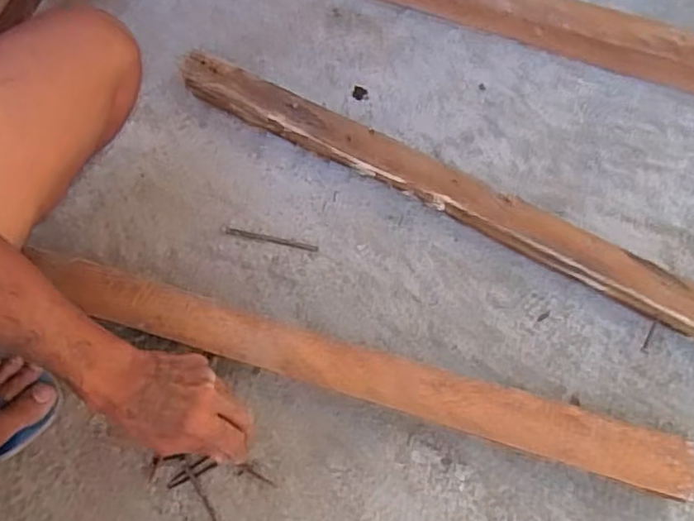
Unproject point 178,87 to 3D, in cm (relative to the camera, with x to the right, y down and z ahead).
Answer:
(-19.6, -20.2, 74.2)

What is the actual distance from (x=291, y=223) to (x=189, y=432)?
0.817 ft

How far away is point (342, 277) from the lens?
0.64 meters

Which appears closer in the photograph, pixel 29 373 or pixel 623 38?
pixel 29 373

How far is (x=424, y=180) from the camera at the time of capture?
24.83 inches

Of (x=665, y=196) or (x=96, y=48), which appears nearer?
(x=96, y=48)

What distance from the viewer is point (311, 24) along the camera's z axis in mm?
773

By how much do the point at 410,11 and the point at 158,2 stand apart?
1.044ft

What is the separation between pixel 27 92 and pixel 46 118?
0.076 ft

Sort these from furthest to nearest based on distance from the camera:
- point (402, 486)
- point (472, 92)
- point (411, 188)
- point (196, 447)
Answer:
point (472, 92) → point (411, 188) → point (402, 486) → point (196, 447)

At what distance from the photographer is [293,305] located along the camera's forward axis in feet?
2.10

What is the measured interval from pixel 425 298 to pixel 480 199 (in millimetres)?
111

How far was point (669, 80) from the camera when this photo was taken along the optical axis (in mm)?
689

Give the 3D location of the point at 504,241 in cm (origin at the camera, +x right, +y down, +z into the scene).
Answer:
(15.5, -1.9, 62.2)

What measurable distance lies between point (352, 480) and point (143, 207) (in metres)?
0.36

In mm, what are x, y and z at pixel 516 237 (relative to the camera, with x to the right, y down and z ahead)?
(164, -22, 608)

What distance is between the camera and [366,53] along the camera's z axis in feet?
2.47

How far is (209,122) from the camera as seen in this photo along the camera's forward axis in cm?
72.7

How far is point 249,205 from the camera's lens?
0.68 meters

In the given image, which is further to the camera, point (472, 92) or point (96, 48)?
point (472, 92)

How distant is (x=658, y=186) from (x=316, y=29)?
1.411 ft

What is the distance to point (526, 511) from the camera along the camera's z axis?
55.2 centimetres

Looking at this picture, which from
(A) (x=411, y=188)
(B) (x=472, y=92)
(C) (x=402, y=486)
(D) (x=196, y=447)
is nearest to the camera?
(D) (x=196, y=447)
